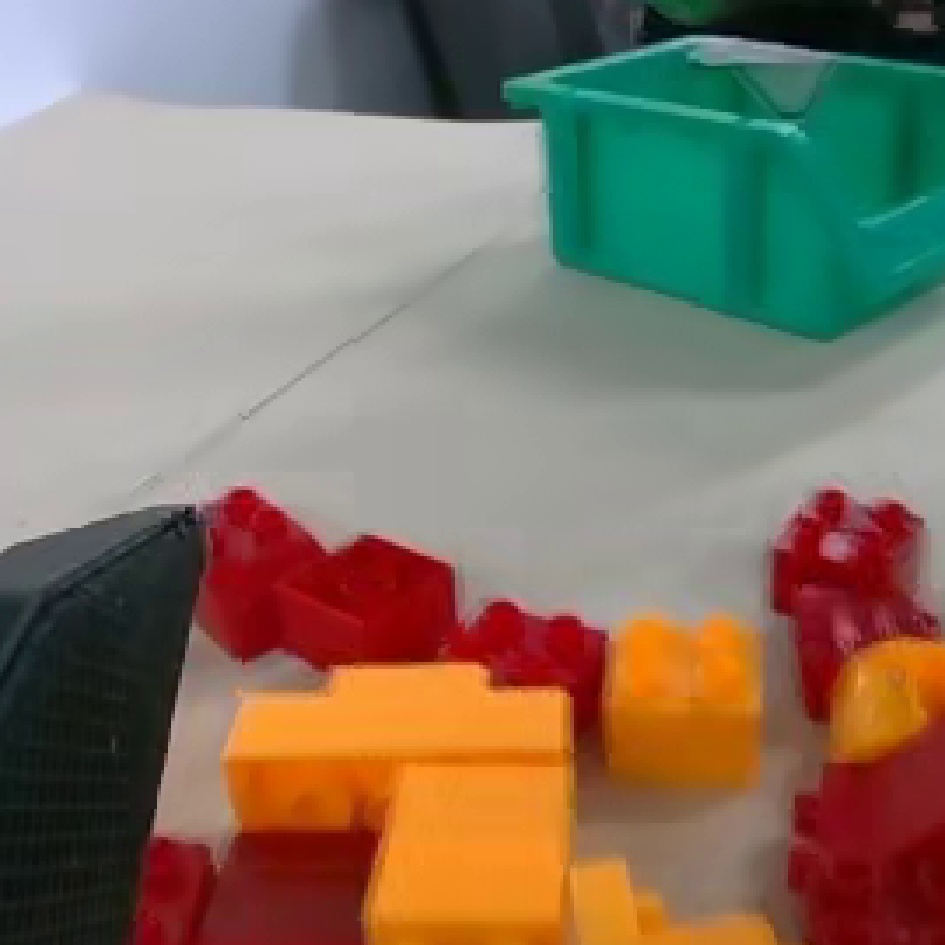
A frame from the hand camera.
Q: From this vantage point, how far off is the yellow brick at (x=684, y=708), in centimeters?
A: approximately 27.8 centimeters
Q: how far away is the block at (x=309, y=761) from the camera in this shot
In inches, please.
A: approximately 9.7 inches
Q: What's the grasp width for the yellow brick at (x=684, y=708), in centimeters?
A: approximately 3.1 centimeters
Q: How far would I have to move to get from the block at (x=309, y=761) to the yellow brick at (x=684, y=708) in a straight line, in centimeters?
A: approximately 7.6 centimeters
